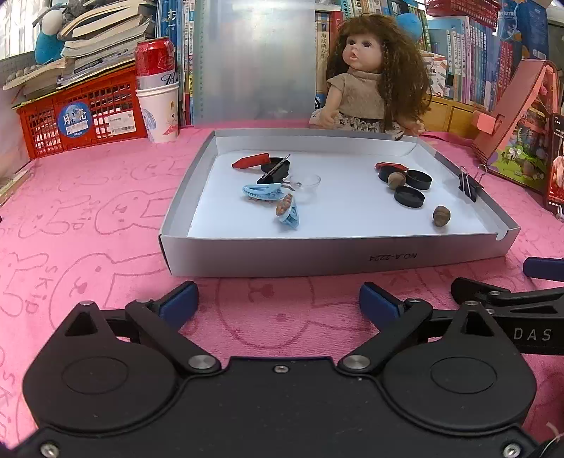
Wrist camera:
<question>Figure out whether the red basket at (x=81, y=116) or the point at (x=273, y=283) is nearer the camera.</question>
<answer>the point at (x=273, y=283)</answer>
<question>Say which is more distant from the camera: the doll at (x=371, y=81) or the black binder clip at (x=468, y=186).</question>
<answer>the doll</answer>
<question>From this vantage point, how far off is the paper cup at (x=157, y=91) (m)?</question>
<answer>about 0.347 m</answer>
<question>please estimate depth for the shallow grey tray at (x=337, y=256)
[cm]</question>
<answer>about 16.1 cm</answer>
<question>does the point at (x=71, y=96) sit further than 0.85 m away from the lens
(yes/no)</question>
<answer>no</answer>
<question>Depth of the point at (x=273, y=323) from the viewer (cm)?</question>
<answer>about 14.5 cm</answer>
